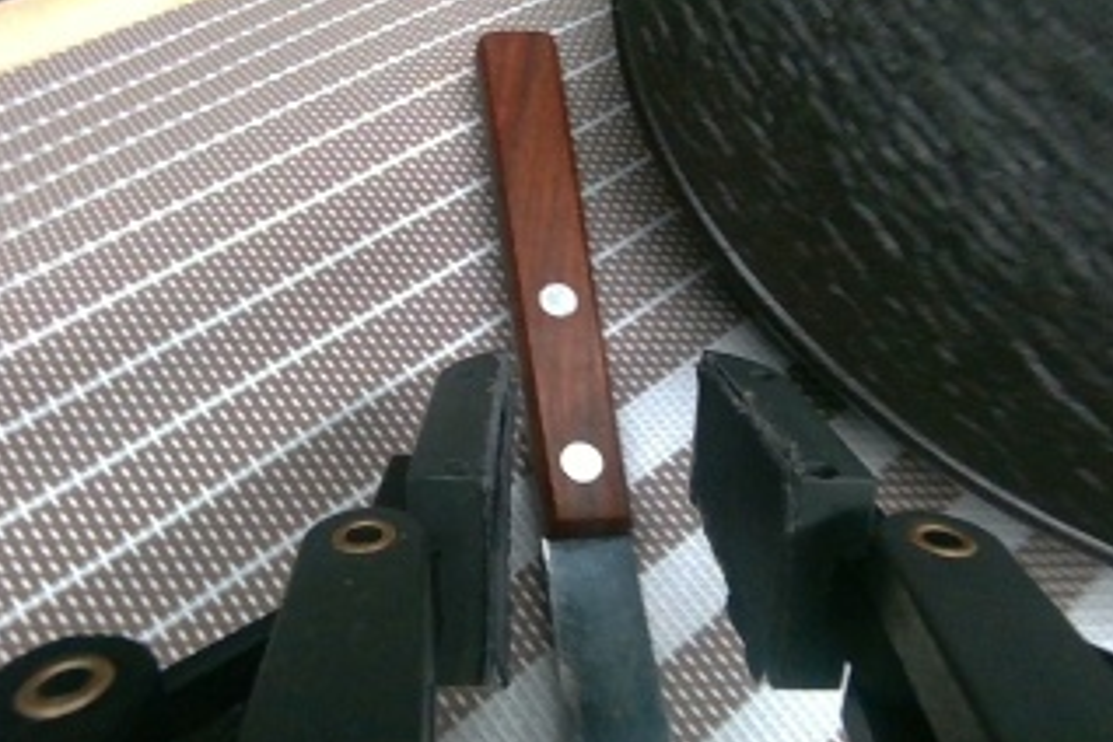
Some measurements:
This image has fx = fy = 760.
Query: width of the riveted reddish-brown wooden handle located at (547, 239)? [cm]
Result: About 1.4 cm
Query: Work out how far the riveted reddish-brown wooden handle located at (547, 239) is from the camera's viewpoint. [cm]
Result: About 12.9 cm
